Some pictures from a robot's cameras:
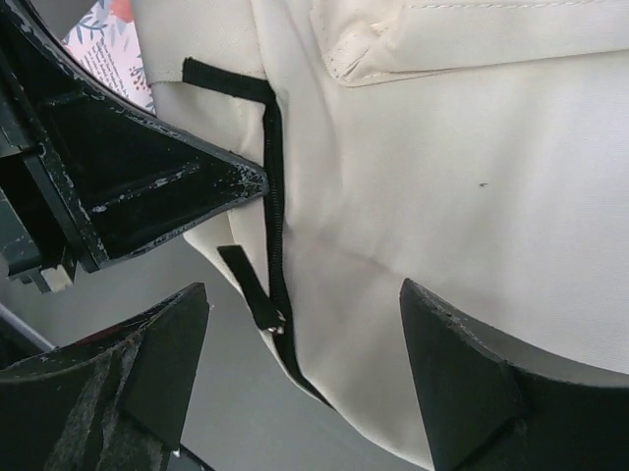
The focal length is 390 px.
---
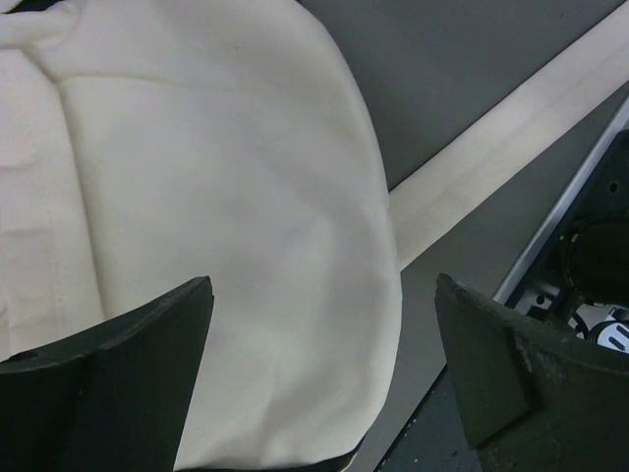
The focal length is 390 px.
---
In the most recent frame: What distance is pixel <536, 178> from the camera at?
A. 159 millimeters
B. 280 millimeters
B

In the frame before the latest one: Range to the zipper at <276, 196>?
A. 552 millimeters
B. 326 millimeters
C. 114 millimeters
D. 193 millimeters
D

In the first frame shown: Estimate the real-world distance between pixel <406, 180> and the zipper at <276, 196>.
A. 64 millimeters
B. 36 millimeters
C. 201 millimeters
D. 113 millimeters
A

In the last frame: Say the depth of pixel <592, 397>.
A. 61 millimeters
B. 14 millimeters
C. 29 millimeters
A

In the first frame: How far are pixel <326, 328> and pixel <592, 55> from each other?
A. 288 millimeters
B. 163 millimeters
B

